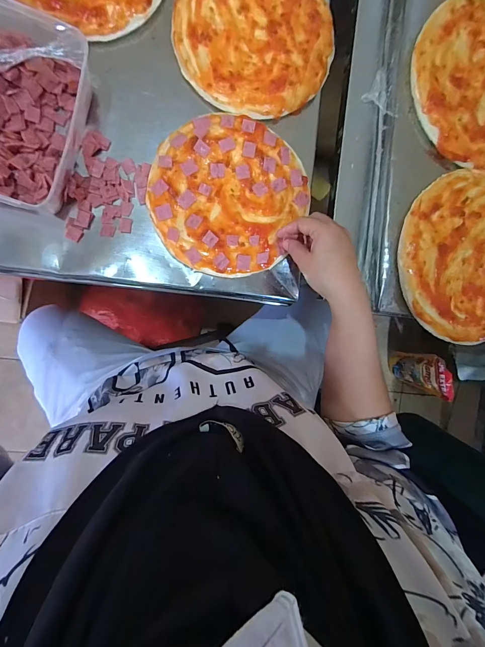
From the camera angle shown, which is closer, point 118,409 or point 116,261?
point 118,409

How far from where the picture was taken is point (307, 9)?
1.314ft

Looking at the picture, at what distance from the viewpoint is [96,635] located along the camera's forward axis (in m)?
0.14

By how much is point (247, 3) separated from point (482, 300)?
1.542 ft

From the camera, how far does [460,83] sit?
1.218 ft

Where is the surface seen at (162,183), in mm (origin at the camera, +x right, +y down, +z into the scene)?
(-98, -171, 388)

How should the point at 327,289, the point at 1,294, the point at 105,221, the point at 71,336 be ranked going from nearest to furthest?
the point at 327,289
the point at 105,221
the point at 71,336
the point at 1,294

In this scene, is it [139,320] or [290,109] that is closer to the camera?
[290,109]

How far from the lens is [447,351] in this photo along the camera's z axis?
42.18 inches

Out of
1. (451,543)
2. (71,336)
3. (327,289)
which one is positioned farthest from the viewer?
(71,336)

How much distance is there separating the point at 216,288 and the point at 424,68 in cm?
34.9

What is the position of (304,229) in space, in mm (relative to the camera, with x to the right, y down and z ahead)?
(70, -107, 360)

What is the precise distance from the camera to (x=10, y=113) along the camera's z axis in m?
0.36

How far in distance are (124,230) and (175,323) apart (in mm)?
644

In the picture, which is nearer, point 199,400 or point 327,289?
point 199,400

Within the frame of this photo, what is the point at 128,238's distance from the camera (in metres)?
0.40

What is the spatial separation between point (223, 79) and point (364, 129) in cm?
19.9

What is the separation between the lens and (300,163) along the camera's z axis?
1.346 feet

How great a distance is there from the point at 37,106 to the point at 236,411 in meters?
0.42

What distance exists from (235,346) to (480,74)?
49.4 centimetres

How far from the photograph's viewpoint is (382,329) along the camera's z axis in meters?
1.25

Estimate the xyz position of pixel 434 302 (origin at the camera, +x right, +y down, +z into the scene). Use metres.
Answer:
(0.227, -0.025, 0.374)

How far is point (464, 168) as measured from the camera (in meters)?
0.38
